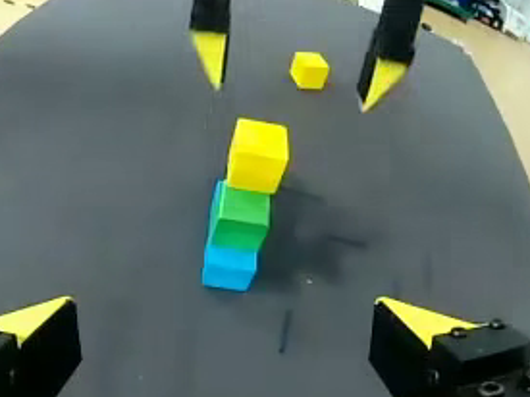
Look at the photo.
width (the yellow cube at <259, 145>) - 3.3 centimeters
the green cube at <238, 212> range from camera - 23.3 centimeters
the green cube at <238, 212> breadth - 3.5 centimeters
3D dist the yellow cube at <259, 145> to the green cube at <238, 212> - 4.0 centimeters
